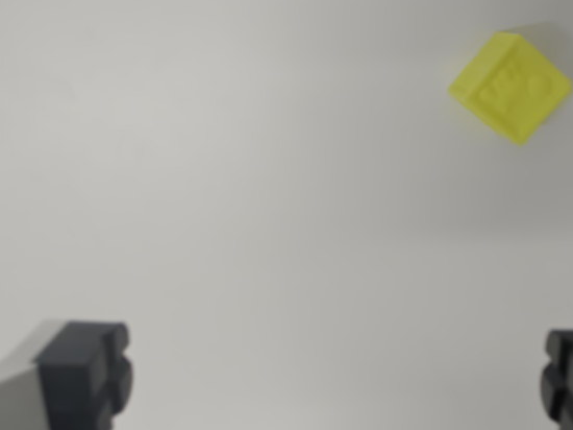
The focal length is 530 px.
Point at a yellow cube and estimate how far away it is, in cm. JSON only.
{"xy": [513, 88], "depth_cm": 35.4}
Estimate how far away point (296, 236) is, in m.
0.444
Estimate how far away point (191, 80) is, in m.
0.402
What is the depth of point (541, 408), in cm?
49.9
